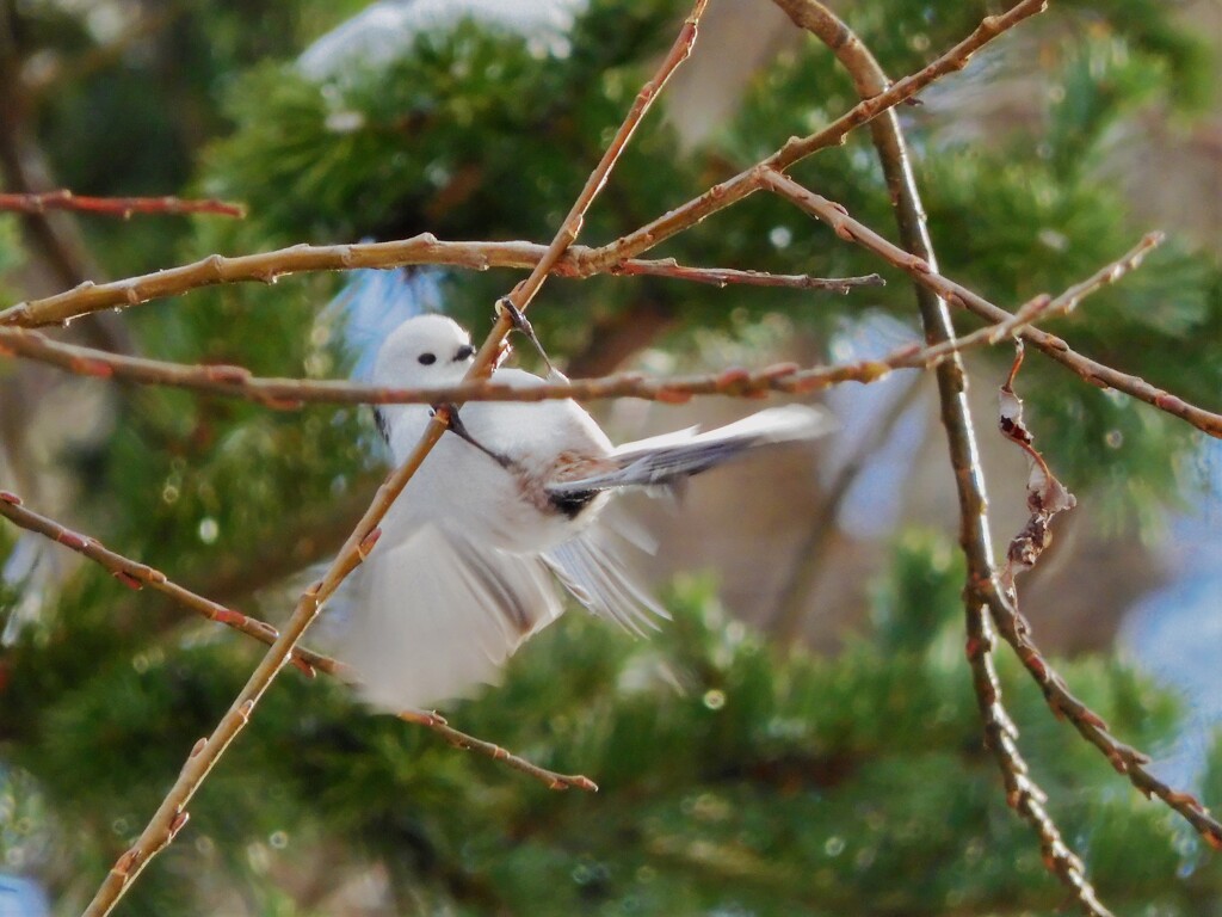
How far from the camera would you say the white bird near (504, 521) is?
[A] 332 mm
[B] 549 mm
B
